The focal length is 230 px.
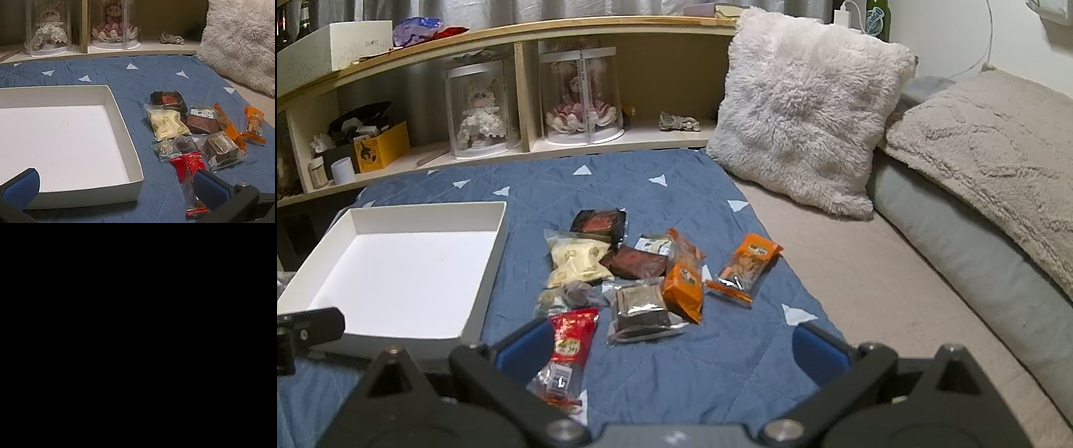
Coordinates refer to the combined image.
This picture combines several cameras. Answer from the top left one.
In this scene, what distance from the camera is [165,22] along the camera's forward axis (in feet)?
3.374

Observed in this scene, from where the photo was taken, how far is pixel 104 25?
790mm

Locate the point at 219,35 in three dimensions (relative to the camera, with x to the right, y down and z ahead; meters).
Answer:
(0.280, -0.254, 0.727)

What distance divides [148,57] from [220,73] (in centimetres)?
25.5

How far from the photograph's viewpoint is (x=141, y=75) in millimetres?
666

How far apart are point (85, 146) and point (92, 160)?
38 mm

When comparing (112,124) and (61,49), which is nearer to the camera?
(112,124)

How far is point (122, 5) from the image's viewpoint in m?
0.713

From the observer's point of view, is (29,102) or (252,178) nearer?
(252,178)

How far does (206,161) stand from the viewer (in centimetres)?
42.4

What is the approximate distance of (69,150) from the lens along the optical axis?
0.391m

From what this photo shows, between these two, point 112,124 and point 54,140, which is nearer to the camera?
point 54,140

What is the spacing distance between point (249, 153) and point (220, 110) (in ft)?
0.410

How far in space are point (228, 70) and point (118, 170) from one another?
1.793 feet

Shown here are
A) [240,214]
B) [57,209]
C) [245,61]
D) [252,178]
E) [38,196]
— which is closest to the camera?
[240,214]

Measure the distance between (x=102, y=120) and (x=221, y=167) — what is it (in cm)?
25.7

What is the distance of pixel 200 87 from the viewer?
64.9cm

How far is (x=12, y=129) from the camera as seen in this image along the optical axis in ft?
1.339

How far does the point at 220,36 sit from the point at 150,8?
15.43 inches

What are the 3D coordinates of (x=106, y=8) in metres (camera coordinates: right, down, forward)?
(-0.107, -0.377, 0.785)

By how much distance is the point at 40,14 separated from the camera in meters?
0.670

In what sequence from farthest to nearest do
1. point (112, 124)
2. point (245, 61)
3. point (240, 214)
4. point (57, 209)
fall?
point (245, 61) → point (112, 124) → point (57, 209) → point (240, 214)

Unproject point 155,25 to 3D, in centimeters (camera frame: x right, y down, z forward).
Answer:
(8.9, -39.6, 101.9)
